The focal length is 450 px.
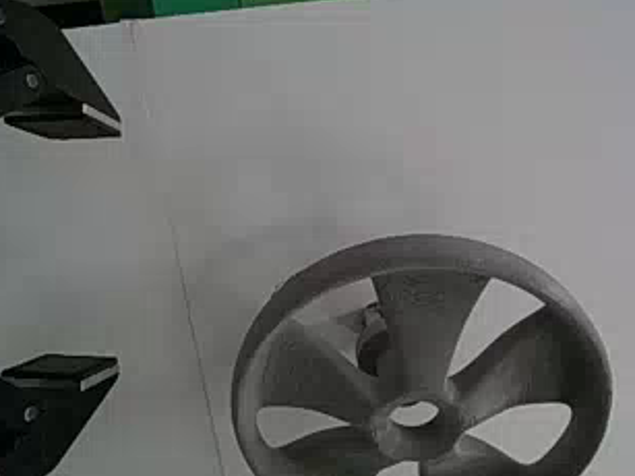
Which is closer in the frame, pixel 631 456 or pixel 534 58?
pixel 534 58

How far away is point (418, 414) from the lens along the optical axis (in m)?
0.51

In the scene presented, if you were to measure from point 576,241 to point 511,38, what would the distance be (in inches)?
8.39

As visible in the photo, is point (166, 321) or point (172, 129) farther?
point (166, 321)

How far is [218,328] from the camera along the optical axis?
0.47 m

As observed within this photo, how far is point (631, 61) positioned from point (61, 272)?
1.914 ft

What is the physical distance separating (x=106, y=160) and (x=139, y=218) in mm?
61

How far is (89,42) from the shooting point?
0.39 m

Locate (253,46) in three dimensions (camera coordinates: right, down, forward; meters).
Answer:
(-0.057, -0.169, 0.394)

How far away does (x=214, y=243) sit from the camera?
440 millimetres

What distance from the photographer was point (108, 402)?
48.5cm

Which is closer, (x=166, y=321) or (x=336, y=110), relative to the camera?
(x=336, y=110)

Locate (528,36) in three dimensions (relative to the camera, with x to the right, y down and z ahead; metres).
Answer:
(0.190, -0.182, 0.406)

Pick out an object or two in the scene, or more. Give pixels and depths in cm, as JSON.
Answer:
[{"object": "stub", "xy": [369, 346], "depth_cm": 42.2}]

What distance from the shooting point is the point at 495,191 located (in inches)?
17.44

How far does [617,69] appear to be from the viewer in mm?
418

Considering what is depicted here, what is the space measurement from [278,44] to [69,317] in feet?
1.12

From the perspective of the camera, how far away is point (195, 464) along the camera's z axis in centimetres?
51.2
